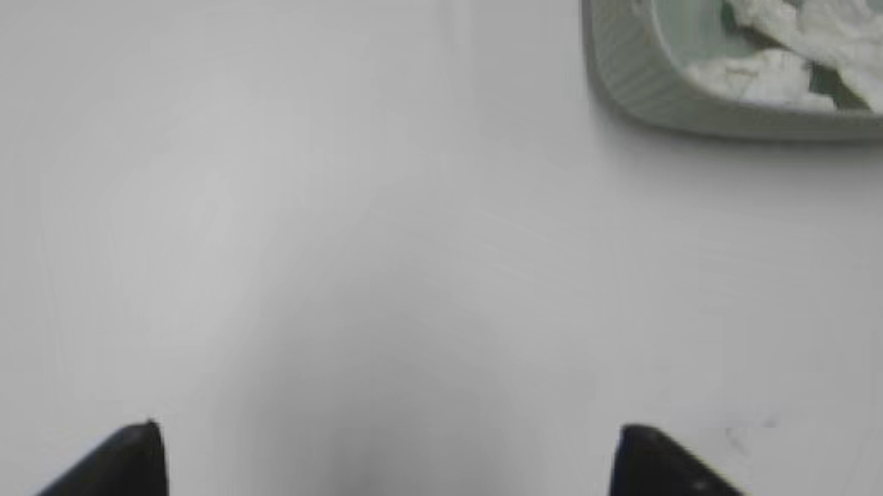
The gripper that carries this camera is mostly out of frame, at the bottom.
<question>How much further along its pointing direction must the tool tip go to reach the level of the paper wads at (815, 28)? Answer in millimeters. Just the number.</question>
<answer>288</answer>
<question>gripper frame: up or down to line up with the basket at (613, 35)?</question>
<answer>up</answer>
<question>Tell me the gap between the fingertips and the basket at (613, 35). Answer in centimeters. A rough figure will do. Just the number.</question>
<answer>29</answer>
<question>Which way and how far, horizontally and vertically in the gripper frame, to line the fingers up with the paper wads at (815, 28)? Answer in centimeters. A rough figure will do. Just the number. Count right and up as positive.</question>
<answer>19, 4</answer>
